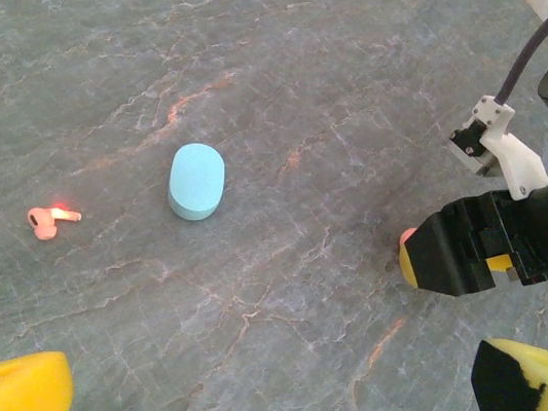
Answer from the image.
- Which has more distance from the camera: the teal case at (195, 181) or point (452, 113)?
- point (452, 113)
- Quick one: depth of point (334, 140)? A rough figure will do.
- approx. 0.40m
- Is point (279, 179) farther from the camera than point (320, 386), or is it the other way around?
- point (279, 179)
- Measure how far the teal case at (195, 181) and point (452, 113) are from each other. A rough figure will do.
- approx. 0.34m
- Checking: how far is point (80, 237) from my camera right now? A rough figure will do.
- approx. 0.28m
- Find the depth of point (344, 405). A rough figure will do.
- approx. 0.29m
- How far is point (6, 198) from where the picture was taken? A rough figure will do.
- approx. 0.27m
